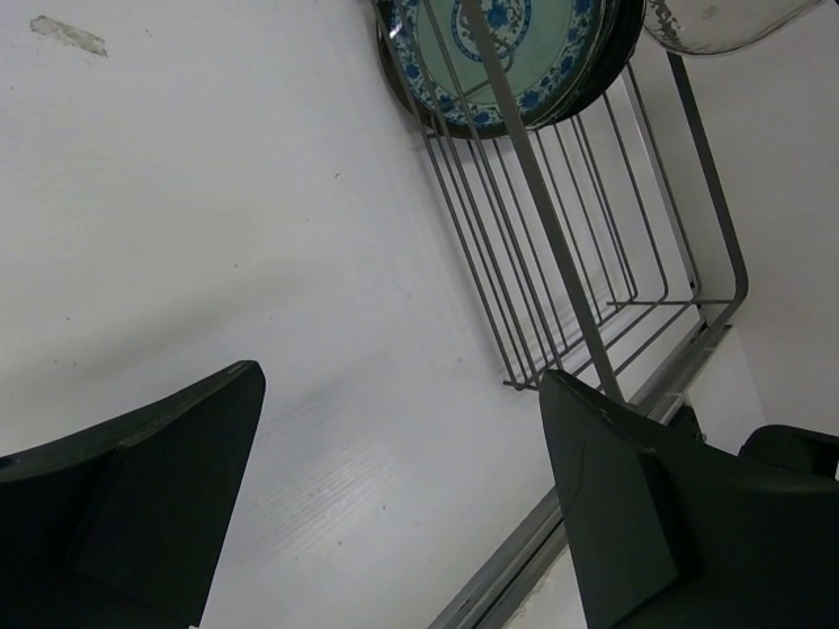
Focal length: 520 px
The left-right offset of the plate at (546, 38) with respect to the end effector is 0.082 meters to the right.
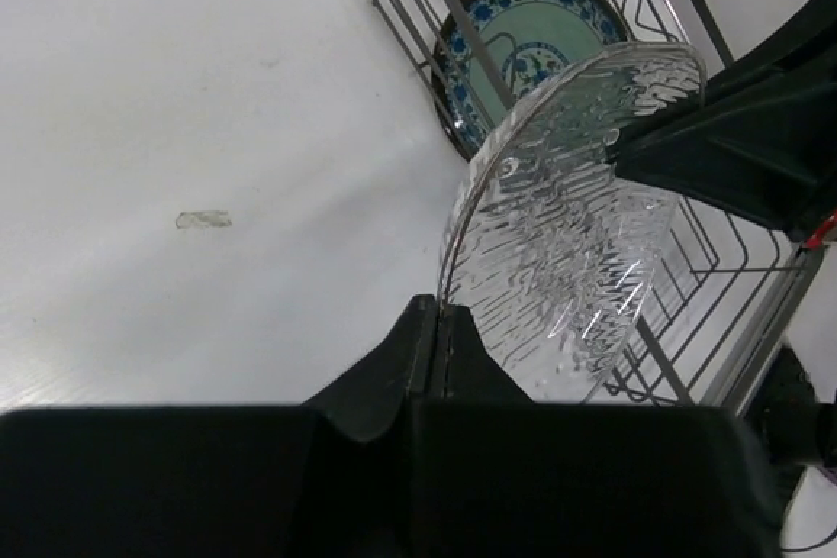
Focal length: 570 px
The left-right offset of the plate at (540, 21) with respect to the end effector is 0.054 meters to the right.
